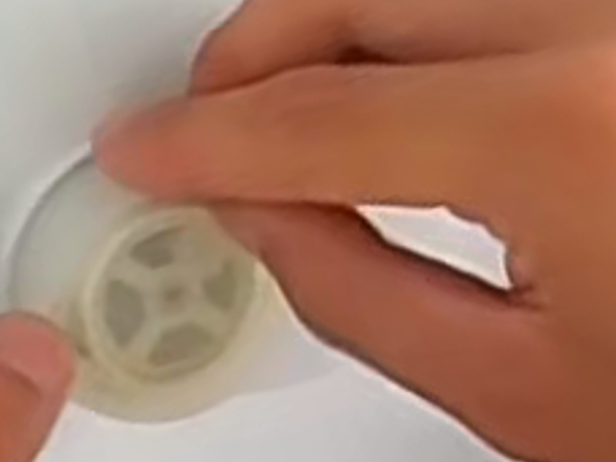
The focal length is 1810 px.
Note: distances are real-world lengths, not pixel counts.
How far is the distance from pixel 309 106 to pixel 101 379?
6.3cm

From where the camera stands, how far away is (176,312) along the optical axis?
11.47 inches

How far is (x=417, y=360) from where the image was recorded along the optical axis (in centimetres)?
26.6

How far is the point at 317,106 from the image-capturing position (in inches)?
9.86

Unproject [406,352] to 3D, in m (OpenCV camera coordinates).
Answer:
(0.014, 0.018, 0.267)

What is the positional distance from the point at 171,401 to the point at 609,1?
99mm

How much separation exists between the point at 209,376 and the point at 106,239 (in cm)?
3.1

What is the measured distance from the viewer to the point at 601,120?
0.225 metres

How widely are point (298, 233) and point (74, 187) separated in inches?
1.52

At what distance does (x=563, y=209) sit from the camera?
0.231 metres

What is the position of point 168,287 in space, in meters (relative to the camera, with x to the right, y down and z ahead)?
(-0.022, 0.009, 0.289)

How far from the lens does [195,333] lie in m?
0.294

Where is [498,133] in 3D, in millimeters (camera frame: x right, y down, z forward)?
(24, -12, 232)

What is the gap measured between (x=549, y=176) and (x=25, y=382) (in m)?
0.089

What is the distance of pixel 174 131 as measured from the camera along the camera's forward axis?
0.869 feet

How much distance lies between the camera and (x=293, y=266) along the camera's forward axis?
0.903 feet

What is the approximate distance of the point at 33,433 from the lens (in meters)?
0.270
